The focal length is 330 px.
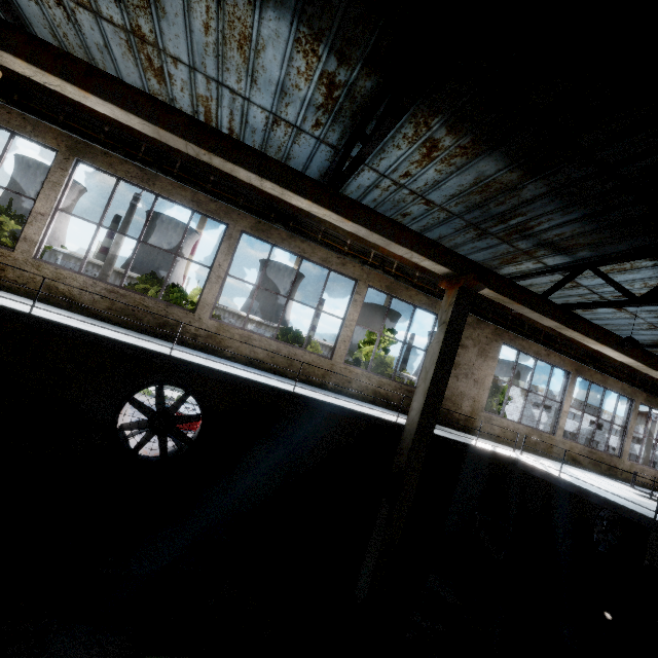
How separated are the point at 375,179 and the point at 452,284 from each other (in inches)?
127

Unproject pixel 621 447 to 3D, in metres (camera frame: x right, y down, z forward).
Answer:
(12.63, 5.13, 14.21)

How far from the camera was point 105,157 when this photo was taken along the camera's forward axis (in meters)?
8.10

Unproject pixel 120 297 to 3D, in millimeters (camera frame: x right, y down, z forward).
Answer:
(-5206, -784, 8227)

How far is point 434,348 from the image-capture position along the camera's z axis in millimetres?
7777

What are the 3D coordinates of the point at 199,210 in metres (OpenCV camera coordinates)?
(-3.45, -3.17, 8.79)

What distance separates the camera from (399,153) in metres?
7.04

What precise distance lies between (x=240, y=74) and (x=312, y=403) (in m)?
6.76

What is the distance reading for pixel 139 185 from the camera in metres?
8.40

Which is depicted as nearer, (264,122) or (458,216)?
(264,122)

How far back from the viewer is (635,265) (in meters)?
8.21

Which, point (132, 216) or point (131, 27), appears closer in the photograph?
point (131, 27)

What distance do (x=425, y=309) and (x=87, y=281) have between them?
379 inches

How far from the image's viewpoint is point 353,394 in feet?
33.5

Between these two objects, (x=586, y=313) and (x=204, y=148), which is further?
(x=586, y=313)

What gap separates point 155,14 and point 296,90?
2.59 m

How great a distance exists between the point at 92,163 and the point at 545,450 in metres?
17.3

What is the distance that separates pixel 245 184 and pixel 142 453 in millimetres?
7724

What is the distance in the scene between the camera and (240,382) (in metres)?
6.83

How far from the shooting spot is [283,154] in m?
8.41

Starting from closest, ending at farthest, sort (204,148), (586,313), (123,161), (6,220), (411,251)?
1. (204,148)
2. (411,251)
3. (123,161)
4. (586,313)
5. (6,220)

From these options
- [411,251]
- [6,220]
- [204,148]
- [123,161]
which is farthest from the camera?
[6,220]

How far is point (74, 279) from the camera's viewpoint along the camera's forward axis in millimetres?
7922
